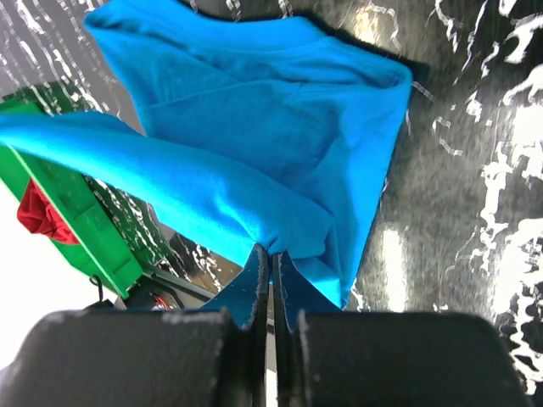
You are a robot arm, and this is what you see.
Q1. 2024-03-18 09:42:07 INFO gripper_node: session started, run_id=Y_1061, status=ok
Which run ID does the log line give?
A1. Y_1061

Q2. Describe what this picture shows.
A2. A gripper holds part of a blue garment lying on a dark, shiny marbled surface, with a green container and some red fabric off to the left.

Q3. Tell me the distance from the viewpoint to the blue cloth @ (x=254, y=127). A rough figure will do.
A3. 233 mm

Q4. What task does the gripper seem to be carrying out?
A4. Folding a garment

Q5. Verify: the green bin @ (x=81, y=229) has smaller depth from the camera than the spot at pixel (x=282, y=14).
A5. Nope

Q6. Camera-to-spot @ (x=38, y=212) range? A rough figure will do.
A6. 655 mm

Q7. From this vantage point, how far off is the spot at pixel (x=49, y=38)? A rough figure will do.
A7. 344 mm

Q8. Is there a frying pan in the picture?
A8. No, there isn't

